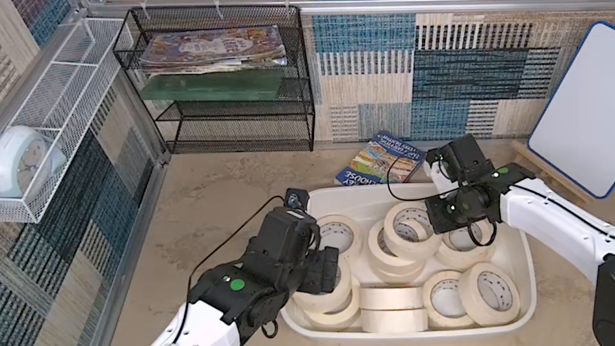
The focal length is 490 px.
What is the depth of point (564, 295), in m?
0.969
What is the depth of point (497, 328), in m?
0.864
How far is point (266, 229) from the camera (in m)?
0.588
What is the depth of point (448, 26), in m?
1.042
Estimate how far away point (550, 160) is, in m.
1.078
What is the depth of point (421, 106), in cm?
120.5
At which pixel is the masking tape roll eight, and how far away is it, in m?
(372, 319), 0.852 m
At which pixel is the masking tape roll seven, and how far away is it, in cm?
(391, 297), 87.3 cm
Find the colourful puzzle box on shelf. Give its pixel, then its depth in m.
(173, 50), 0.860 m
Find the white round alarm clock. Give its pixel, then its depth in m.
(18, 165), 0.631 m
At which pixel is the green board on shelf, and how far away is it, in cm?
(265, 82), 104.0 cm
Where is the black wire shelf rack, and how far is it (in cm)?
(218, 81), 103.1 cm
